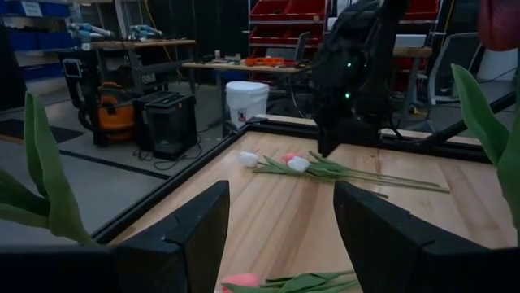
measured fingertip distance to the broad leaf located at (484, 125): 14.9 cm
